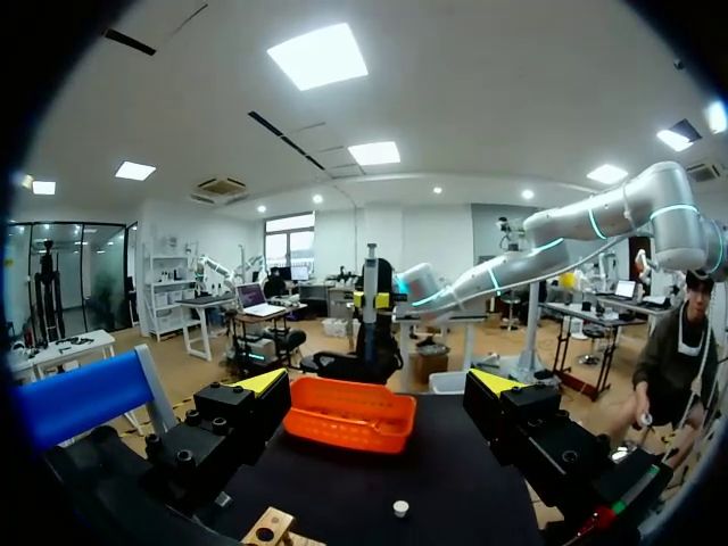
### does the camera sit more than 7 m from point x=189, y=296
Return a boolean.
False

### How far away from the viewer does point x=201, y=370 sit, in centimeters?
212.8

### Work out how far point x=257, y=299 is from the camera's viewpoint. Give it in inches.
83.2

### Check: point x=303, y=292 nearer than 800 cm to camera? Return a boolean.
True

